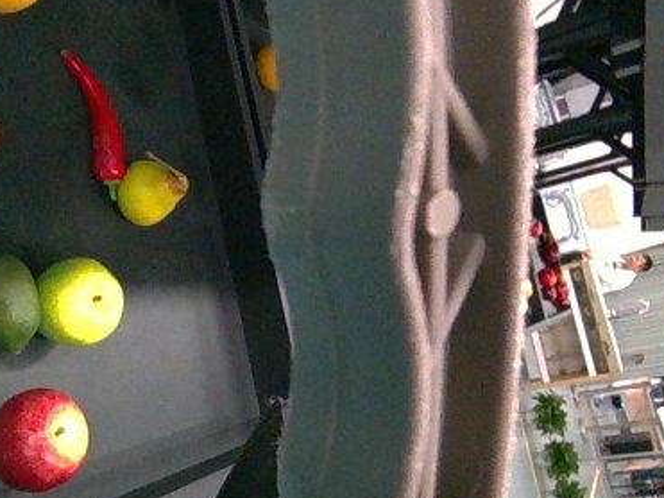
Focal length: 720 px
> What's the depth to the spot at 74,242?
Approx. 67.9 cm.
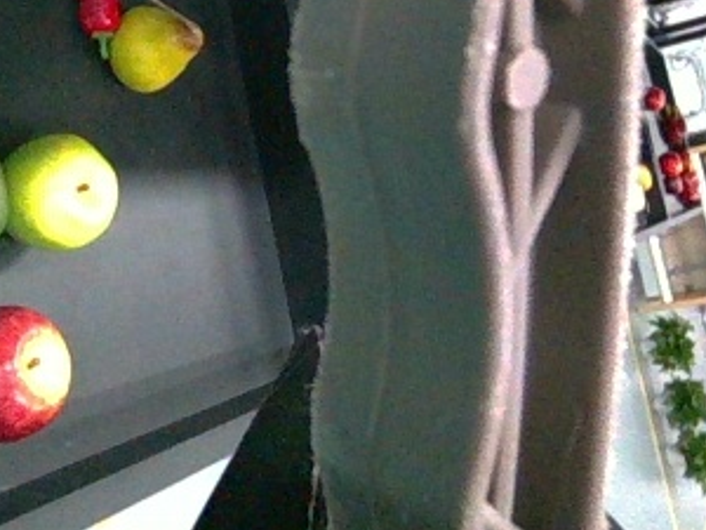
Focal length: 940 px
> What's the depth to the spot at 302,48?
Approx. 6.6 cm.
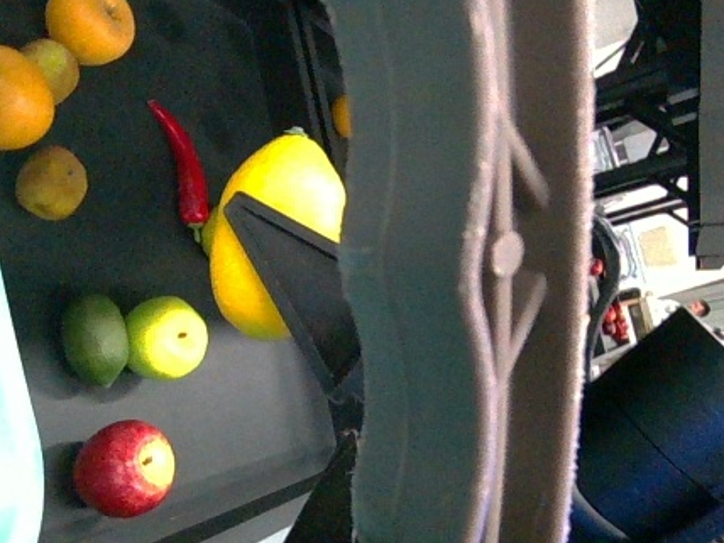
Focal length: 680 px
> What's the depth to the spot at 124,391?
Approx. 61.0 cm.
